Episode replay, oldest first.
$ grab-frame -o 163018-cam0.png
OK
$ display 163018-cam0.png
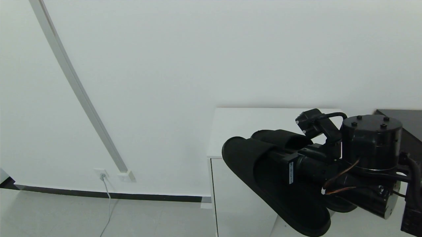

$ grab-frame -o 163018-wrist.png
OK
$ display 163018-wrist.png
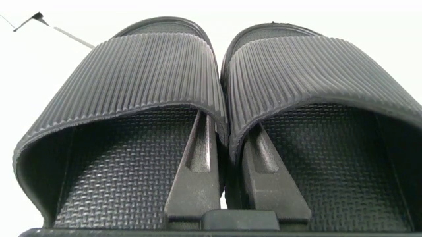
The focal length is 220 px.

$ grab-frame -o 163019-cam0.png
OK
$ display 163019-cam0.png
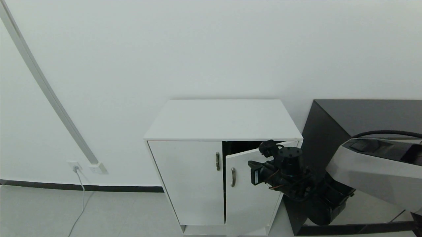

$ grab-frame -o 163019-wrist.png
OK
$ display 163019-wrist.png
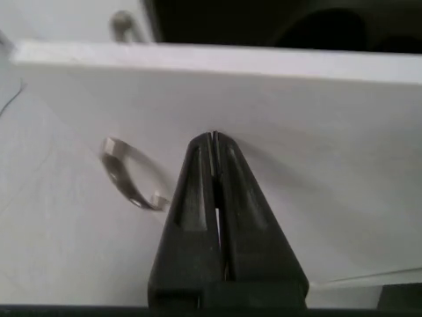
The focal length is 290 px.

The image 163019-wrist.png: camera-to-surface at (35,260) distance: 1.0 m.
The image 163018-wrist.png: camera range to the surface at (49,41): 1.6 m.
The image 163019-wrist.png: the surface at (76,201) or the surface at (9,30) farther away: The surface at (76,201).
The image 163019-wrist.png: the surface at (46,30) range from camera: 0.3 m.
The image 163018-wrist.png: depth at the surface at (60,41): 1.6 m.
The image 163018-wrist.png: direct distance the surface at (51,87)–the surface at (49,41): 0.4 m.
